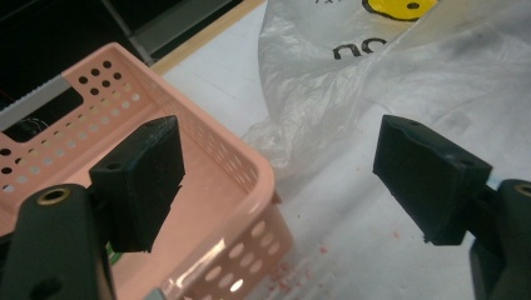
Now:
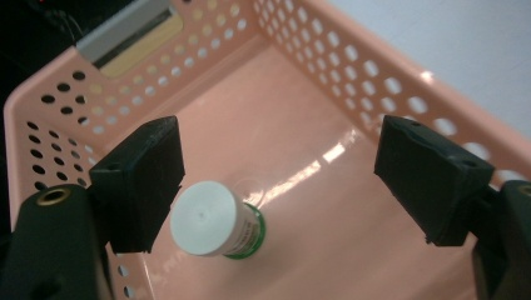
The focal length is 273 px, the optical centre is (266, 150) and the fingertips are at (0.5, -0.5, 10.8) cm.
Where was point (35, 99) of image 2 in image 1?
out of view
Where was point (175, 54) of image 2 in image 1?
[80, 121]
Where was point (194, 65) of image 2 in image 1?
[98, 129]
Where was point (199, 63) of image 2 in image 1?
[103, 127]
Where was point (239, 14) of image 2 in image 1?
[132, 90]
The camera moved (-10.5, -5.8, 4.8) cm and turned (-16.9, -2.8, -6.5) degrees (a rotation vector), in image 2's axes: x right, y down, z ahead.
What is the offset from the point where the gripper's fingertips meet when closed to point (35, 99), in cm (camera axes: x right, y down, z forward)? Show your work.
In image 1: out of view, so can't triangulate
Depth ~ 20.7 cm
Right of the camera ~ -17.7 cm
Down from the camera ~ -3.9 cm
From the fingertips = (right, down, depth) - fingertips = (-17.7, -3.9, 20.7) - (0.5, -0.5, 10.8) = (-18.2, -3.4, 9.9) cm
If I closed now, would that point be between the fingertips? no
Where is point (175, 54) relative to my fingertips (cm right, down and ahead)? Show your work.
In image 1: (80, 121)
Lens distortion: small
With the camera's turn undone = (80, 121) rotated by (16.9, 2.8, 6.5) degrees = (93, 15)
Disparity in x = 93 - 175 = -82 px
Pixels from centre = 93 - 266 = -173 px
Depth = (focal length * move right - pixels from centre * move ahead) / disparity = (273 * (-10.5) - (-173) * 4.8) / (-82) = (-2866.5 - (-830.4)) / (-82) = -2036.1 / (-82) = 24.8 cm
Right of the camera = (x - centre x) * depth / focal length = (175 - 266) * 24.8 / 273 = -8.3 cm
Down from the camera = (y - centre y) * depth / focal length = (54 - 150) * 24.8 / 273 = -8.7 cm
From the fingertips = (right, down, depth) - fingertips = (-8.3, -8.7, 24.8) - (0.5, -0.5, 10.8) = (-8.8, -8.2, 14.0) cm
If I closed now, would that point be between the fingertips? no
